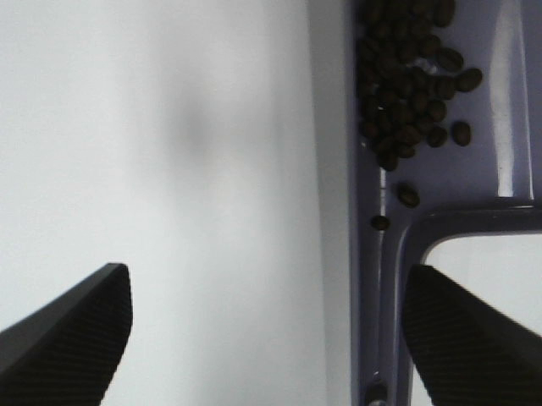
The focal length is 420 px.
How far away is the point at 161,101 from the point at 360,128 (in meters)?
0.104

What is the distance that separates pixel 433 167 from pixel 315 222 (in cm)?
7.0

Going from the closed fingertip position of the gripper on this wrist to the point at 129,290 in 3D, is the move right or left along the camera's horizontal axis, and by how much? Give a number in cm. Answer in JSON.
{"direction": "left", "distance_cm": 3.9}

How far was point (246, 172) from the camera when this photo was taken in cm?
22.7

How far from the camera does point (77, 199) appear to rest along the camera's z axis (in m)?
0.234

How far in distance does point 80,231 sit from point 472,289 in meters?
0.231

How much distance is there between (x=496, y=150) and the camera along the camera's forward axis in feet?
0.733

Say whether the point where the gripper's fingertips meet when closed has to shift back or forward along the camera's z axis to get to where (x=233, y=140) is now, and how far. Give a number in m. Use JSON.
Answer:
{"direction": "forward", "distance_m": 0.100}

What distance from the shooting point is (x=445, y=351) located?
0.098 m

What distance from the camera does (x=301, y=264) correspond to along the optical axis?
245mm

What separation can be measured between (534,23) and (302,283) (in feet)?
0.592

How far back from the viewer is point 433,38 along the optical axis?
8.17 inches

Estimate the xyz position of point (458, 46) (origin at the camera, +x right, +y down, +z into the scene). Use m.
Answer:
(0.094, -0.069, 0.209)

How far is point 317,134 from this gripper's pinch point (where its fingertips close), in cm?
11.7

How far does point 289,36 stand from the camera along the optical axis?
20.3cm

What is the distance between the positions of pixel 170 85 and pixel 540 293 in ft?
0.795

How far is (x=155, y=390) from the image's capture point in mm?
278

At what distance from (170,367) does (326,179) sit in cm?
15.9

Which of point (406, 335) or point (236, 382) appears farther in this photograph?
point (236, 382)

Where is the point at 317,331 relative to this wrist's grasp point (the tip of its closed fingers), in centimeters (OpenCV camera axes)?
(3.0, 5.9, 14.0)

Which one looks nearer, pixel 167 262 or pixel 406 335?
pixel 406 335

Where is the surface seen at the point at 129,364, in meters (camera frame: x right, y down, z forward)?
(-0.090, 0.116, 0.271)

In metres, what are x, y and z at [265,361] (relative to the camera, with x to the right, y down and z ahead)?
(-0.003, 0.113, 0.269)

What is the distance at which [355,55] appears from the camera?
0.207 meters
